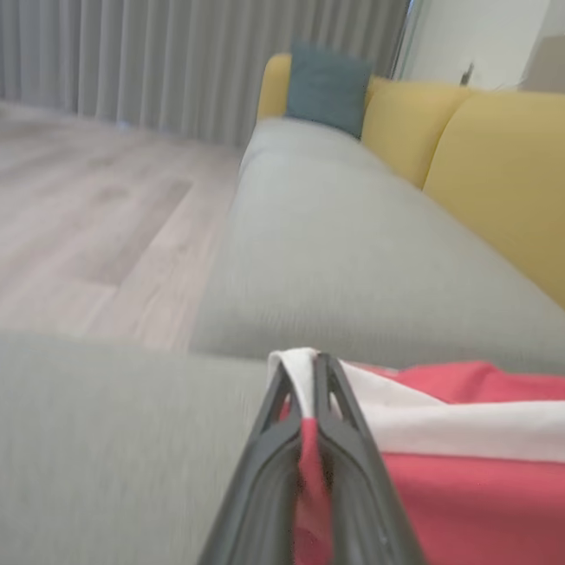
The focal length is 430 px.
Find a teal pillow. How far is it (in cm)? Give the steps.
Pixel: (328, 76)
Edges: (289, 78), (364, 100)
Span in pixels = sqrt((364 - 289)**2 + (100 - 78)**2) = 78 px
Physical span ~ 43.0 cm
Depth = focal length * physical span / span in pixels = 430 * 43.0 / 78 = 237.1 cm
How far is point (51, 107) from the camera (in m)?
3.04
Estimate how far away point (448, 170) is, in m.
1.28
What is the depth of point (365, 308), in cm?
50.6
